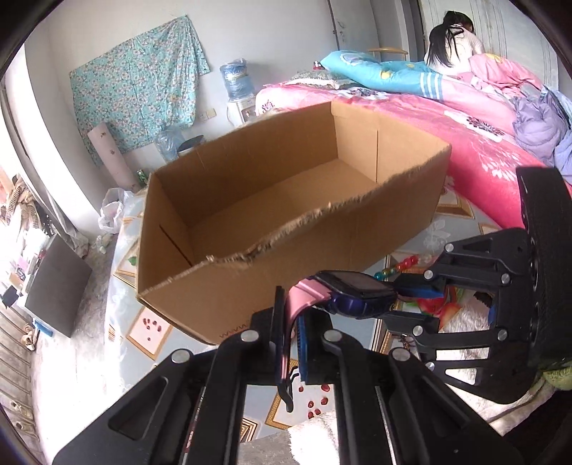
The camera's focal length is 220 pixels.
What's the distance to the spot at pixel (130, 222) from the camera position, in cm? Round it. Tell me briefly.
Roughly 40 centimetres from the viewpoint.
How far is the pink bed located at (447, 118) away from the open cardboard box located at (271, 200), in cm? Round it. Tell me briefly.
50 centimetres
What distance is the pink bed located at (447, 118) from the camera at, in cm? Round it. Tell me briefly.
Maybe 38 centimetres.
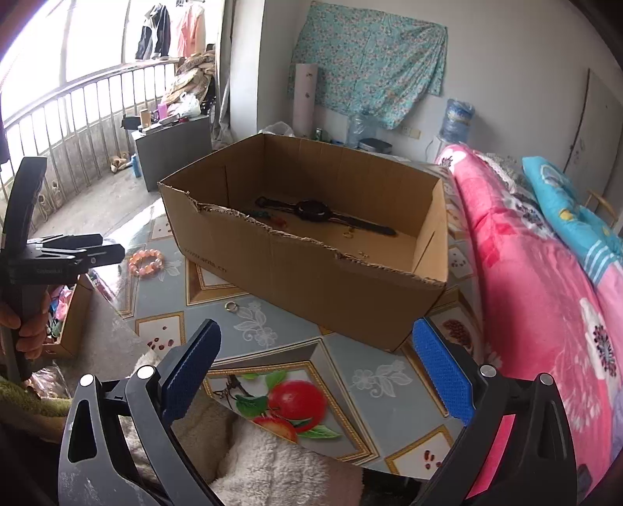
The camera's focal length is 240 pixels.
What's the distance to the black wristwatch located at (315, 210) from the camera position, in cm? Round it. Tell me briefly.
Roughly 37 centimetres from the viewpoint.
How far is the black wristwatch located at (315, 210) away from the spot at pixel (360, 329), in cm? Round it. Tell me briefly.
21 centimetres
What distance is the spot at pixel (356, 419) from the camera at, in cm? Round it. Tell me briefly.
Maybe 17 centimetres.
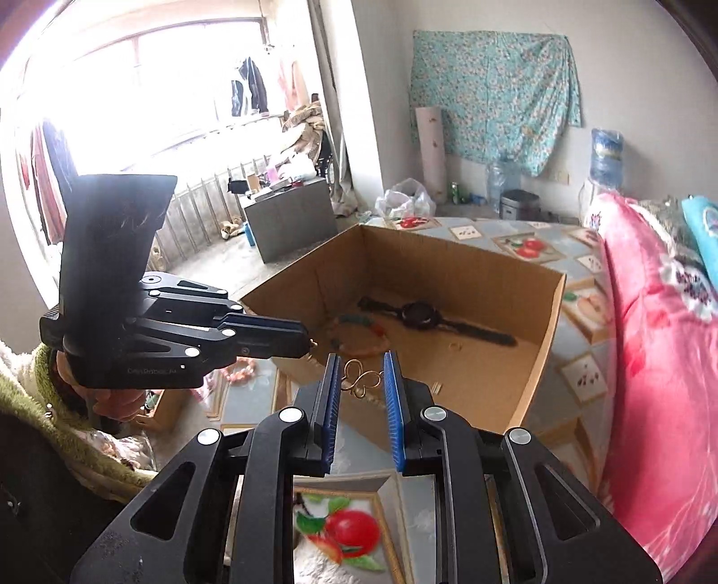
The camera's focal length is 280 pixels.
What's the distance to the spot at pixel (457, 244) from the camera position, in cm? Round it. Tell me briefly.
Roughly 31 centimetres from the viewpoint.
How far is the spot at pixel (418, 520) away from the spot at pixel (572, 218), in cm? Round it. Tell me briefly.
223 centimetres
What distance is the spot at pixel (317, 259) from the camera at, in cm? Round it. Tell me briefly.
Maybe 36 centimetres.
